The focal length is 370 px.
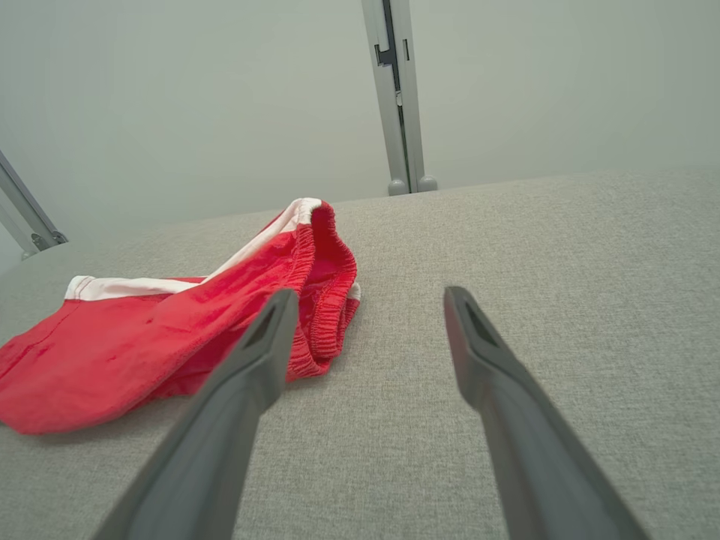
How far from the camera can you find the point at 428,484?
0.19 m

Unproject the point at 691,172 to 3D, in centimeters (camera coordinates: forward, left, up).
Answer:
(39.1, -35.6, 10.5)

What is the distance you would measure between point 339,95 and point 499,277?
23.16 inches

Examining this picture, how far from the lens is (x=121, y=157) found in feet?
2.87

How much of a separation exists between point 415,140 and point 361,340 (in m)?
0.61

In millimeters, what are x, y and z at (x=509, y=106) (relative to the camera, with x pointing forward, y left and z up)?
(700, -284, 310)

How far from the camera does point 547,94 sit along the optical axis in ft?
2.23

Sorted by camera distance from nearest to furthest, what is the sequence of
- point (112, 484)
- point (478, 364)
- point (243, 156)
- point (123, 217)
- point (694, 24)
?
point (478, 364) → point (112, 484) → point (694, 24) → point (243, 156) → point (123, 217)

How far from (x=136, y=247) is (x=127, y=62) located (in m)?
0.51

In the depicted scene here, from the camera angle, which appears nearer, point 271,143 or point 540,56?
point 540,56

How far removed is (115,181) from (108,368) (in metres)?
0.85

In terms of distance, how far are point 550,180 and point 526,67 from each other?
1.137 feet

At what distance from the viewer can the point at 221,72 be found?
737 mm

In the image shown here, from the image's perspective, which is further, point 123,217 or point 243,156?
point 123,217

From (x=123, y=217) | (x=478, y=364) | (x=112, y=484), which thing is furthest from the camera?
(x=123, y=217)

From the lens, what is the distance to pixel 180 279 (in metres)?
0.34

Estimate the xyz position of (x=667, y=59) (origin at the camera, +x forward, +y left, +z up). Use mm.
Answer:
(615, -526, 360)

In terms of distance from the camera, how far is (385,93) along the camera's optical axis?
2.385 feet

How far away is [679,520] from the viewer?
15.6 centimetres

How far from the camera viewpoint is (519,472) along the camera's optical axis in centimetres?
6.4

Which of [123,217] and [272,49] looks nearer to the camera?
[272,49]

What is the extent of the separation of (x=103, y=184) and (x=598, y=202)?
3.478ft

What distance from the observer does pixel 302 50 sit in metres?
0.70
